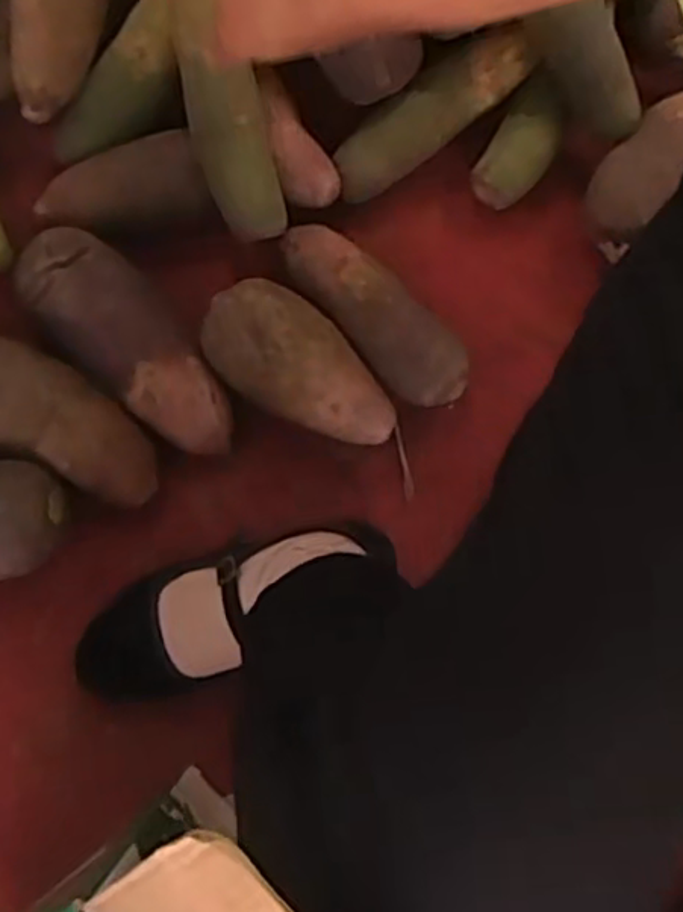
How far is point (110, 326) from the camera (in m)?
0.639
